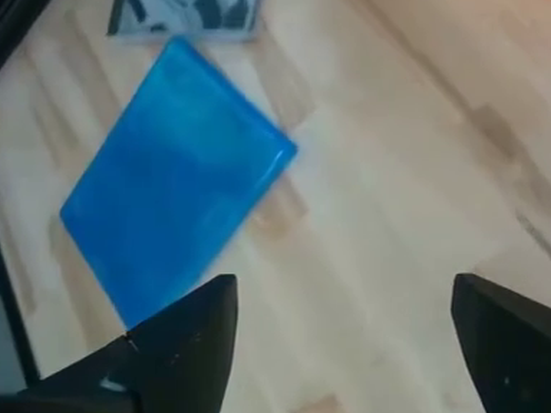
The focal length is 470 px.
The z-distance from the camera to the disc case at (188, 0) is 34.4 cm.
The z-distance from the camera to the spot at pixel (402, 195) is 24.6 cm.
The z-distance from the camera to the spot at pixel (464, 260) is 22.6 cm.
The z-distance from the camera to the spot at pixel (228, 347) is 9.6 cm.
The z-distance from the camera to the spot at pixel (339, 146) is 26.9 cm.
